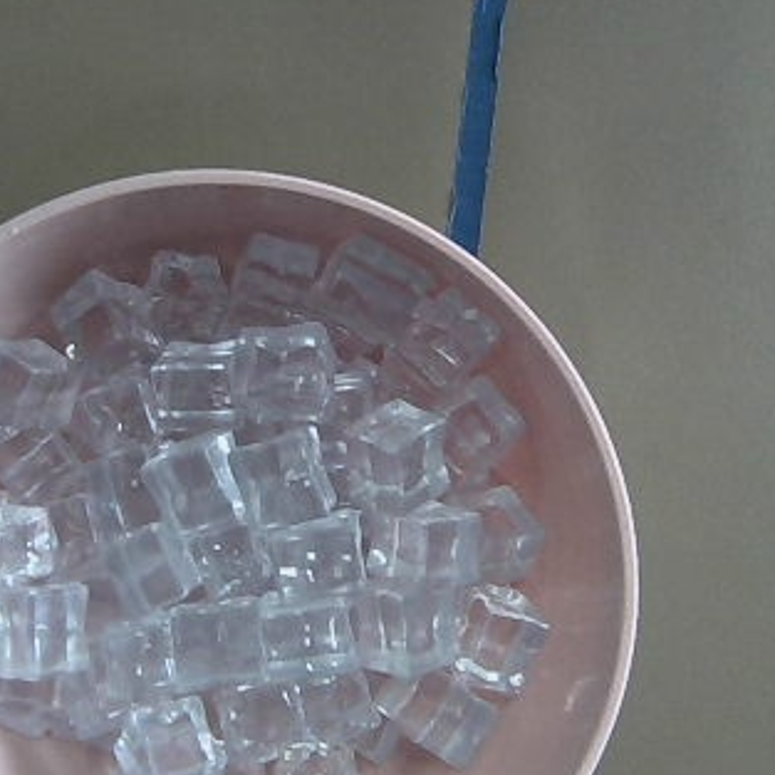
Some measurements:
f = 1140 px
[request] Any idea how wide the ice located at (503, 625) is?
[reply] 2.2 centimeters
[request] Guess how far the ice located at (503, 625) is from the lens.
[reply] 31.6 centimeters
